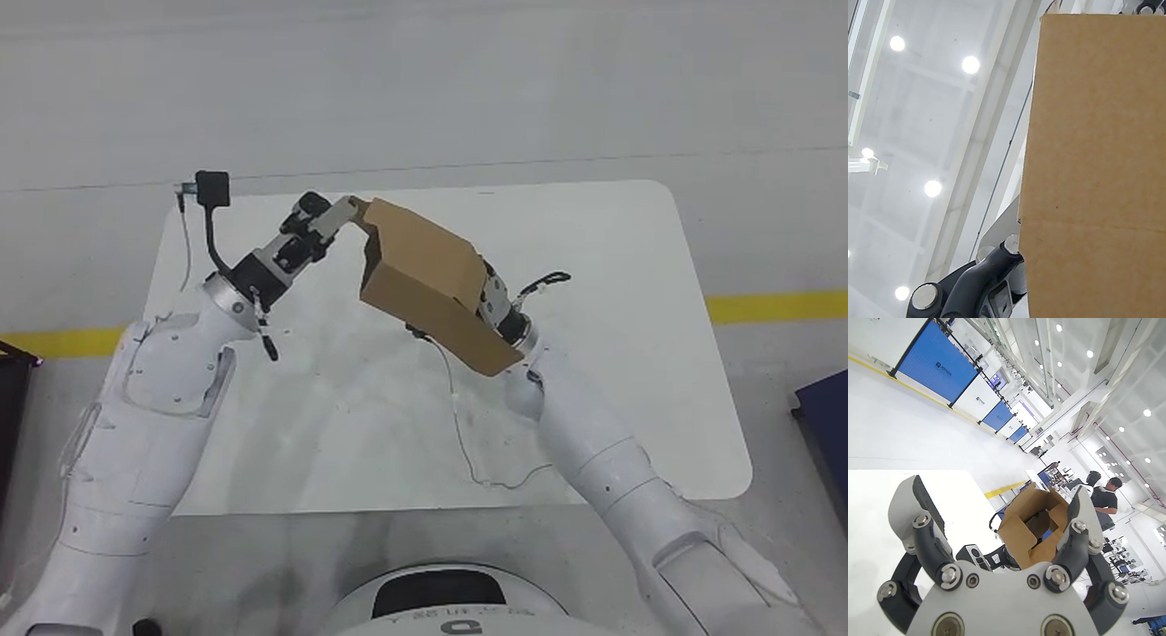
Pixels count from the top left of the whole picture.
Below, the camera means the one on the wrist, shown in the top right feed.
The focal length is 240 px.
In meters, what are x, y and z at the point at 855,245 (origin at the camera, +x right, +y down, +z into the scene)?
(-2.646, 1.510, 4.492)

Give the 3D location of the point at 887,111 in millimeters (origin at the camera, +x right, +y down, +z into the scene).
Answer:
(-1830, -708, 4023)

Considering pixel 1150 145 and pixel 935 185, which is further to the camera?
pixel 935 185

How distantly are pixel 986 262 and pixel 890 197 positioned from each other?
15.314 feet

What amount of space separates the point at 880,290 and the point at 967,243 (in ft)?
6.027

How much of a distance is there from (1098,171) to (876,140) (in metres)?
4.610

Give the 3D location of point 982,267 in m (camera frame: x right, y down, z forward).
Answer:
(-0.009, 0.035, 0.078)

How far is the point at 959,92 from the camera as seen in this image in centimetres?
370.3

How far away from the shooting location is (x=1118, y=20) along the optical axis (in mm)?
75

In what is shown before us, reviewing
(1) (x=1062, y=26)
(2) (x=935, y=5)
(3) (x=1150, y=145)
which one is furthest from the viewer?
(2) (x=935, y=5)

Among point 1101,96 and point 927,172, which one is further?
point 927,172

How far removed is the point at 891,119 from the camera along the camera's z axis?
4.031m

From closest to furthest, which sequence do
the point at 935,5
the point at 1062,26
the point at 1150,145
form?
the point at 1150,145
the point at 1062,26
the point at 935,5

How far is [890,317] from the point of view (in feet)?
14.610

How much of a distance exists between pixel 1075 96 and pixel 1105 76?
0.037ft

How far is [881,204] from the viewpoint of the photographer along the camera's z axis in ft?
14.208

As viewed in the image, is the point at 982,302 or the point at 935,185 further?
the point at 935,185

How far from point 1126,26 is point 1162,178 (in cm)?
5.2

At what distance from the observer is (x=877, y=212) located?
4362 millimetres

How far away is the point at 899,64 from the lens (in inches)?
150.67

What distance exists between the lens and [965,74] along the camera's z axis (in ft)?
11.684

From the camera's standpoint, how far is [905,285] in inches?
172.43

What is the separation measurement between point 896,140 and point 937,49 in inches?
60.01
